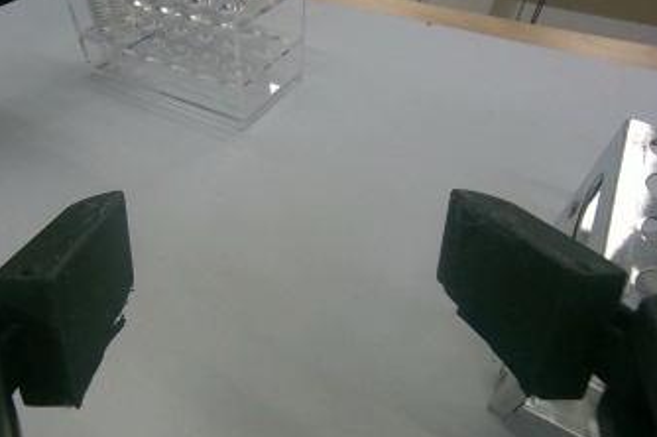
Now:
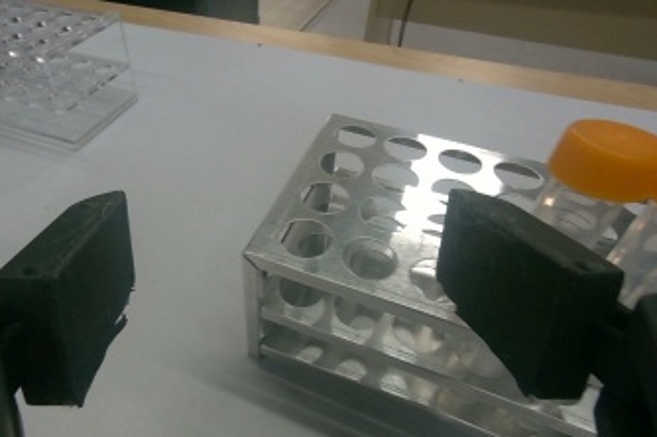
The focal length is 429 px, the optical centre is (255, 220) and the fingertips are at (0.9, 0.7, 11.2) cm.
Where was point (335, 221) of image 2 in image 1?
out of view
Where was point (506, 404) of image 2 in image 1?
out of view
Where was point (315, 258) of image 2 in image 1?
out of view
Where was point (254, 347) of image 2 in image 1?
[501, 402]
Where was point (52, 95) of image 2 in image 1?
[220, 67]
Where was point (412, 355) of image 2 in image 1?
out of view
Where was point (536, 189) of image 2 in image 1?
out of view
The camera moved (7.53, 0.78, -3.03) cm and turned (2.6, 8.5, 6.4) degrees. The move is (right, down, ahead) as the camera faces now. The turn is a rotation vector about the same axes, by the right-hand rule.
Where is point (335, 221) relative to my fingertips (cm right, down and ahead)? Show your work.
Match in image 1: out of view, so can't triangulate
Estimated depth ≈ 15.9 cm
Right of the camera = (x - centre x) × depth / focal length = (335 - 255) × 15.9 / 429 = 3.0 cm
Down from the camera = (y - centre y) × depth / focal length = (221 - 220) × 15.9 / 429 = 0.0 cm
From the fingertips = (right, down, depth) - fingertips = (3.0, 0.0, 15.9) - (0.9, 0.7, 11.2) = (2.1, -0.7, 4.7) cm
Is that point where the fingertips would close? no
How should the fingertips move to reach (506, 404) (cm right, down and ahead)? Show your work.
Match in image 1: out of view, so can't triangulate
Estimated depth ≈ 14.2 cm
Right of the camera = (x - centre x) × depth / focal length = (506 - 255) × 14.2 / 429 = 8.3 cm
Down from the camera = (y - centre y) × depth / focal length = (404 - 220) × 14.2 / 429 = 6.1 cm
From the fingertips = (right, down, depth) - fingertips = (8.3, 6.1, 14.2) - (0.9, 0.7, 11.2) = (7.4, 5.4, 3.0) cm
Is that point where the fingertips would close? no
